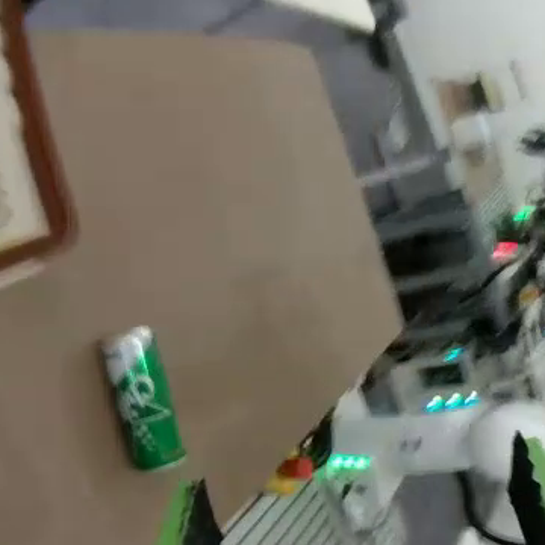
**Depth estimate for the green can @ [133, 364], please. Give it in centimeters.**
48.6 cm.

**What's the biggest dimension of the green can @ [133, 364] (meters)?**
0.132 m.

